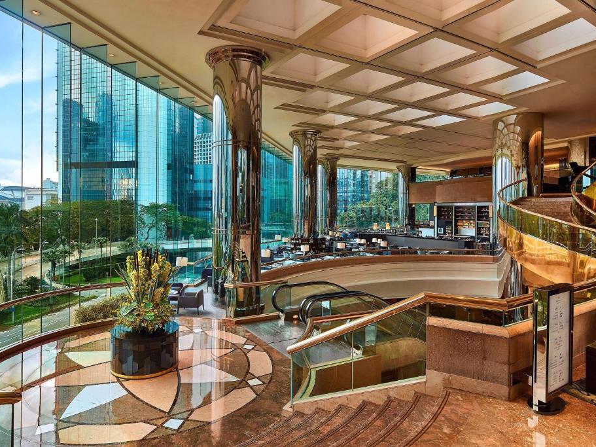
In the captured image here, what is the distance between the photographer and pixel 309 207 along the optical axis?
15.5 metres

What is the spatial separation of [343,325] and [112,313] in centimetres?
577

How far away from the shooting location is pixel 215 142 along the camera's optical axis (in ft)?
26.0

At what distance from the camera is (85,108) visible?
793 cm

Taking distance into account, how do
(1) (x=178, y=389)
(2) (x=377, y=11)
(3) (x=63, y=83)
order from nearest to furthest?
(1) (x=178, y=389) < (2) (x=377, y=11) < (3) (x=63, y=83)

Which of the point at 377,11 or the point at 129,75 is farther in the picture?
the point at 129,75

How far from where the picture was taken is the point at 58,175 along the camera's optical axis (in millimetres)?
7259

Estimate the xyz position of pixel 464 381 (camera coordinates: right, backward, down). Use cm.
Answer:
(141, -347, 135)

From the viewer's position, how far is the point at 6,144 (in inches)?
244

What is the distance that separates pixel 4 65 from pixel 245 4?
3.87 metres

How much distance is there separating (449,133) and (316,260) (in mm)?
7411

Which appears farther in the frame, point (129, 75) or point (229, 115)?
point (129, 75)

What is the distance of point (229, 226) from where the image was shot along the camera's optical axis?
25.7 feet

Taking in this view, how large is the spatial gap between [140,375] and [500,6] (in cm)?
715

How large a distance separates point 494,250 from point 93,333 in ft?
49.0

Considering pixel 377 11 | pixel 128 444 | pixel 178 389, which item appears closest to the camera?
pixel 128 444

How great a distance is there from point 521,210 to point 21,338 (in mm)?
10718

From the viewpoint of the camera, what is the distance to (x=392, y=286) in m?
15.4

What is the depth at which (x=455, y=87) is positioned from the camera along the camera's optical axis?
945 cm

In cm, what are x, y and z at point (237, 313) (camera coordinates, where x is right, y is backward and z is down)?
(-117, -772, 174)

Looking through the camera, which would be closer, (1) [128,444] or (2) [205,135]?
(1) [128,444]

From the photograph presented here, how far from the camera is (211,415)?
13.4 feet

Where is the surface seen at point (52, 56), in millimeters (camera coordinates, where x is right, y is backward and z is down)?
(-4345, -7010, -2954)
